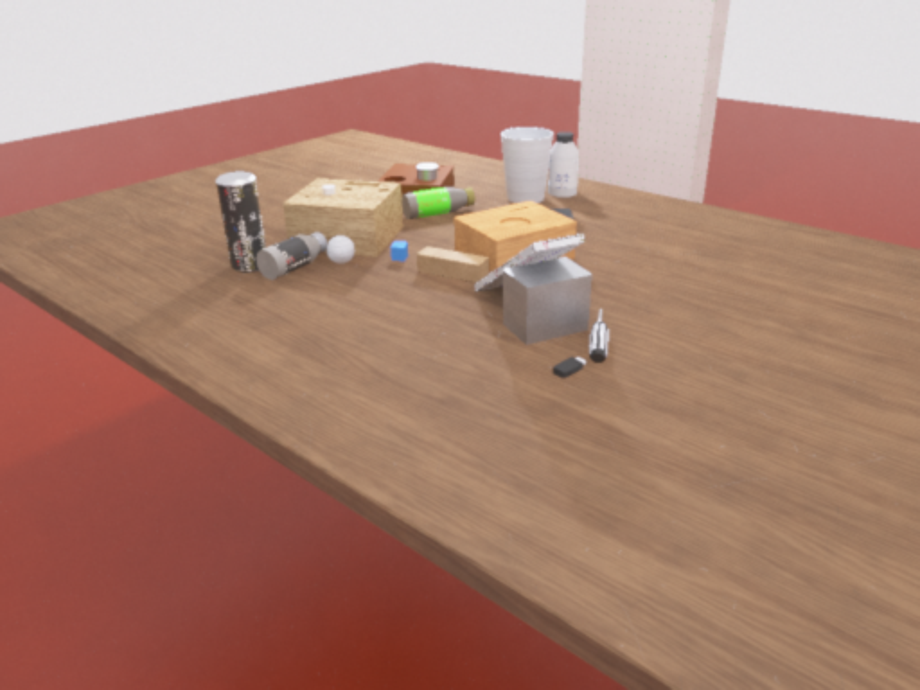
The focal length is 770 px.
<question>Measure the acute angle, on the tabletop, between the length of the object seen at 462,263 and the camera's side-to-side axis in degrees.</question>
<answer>27</answer>
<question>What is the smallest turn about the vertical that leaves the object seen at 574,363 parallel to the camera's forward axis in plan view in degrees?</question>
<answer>49</answer>
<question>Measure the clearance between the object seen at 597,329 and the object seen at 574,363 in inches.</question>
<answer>0.3</answer>
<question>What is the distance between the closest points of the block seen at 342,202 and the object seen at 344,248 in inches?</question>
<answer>0.4</answer>
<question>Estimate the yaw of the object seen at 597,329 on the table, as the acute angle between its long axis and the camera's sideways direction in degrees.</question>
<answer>79</answer>
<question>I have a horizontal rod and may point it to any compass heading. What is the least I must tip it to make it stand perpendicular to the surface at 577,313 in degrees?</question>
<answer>0</answer>
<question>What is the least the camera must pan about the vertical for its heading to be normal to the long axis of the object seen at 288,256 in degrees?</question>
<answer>55</answer>
